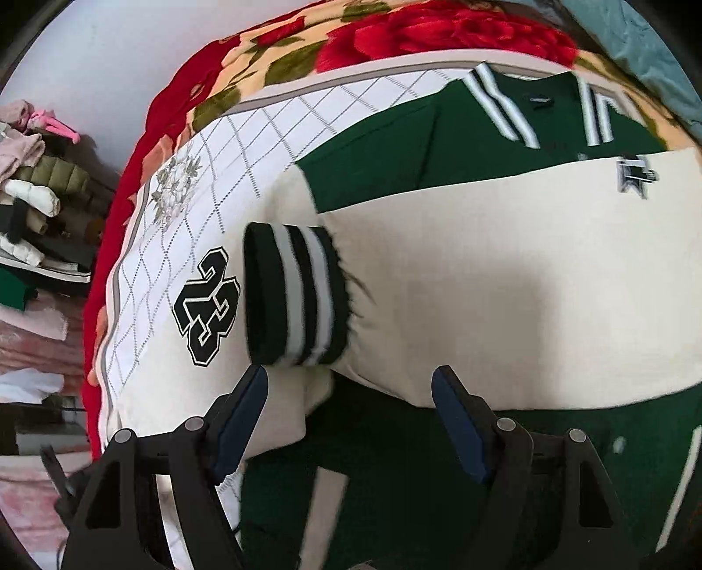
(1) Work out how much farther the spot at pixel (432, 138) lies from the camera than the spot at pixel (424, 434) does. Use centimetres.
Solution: Approximately 4 cm
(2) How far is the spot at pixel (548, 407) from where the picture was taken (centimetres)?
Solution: Approximately 14 cm
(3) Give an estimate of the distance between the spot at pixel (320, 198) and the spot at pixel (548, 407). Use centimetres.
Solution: Approximately 27 cm
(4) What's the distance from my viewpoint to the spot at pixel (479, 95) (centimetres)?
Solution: Approximately 20 cm
